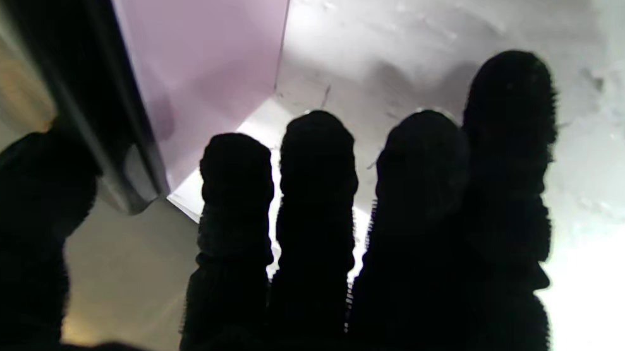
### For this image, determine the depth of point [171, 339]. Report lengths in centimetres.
32.6

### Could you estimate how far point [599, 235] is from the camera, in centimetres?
10.4

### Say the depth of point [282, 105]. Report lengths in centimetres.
14.9

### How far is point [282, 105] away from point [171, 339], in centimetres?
28.5

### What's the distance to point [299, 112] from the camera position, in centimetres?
14.6

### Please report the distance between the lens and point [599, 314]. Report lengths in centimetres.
12.6

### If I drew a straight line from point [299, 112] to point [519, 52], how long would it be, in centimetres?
8.5

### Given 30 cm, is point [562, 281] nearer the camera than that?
Yes

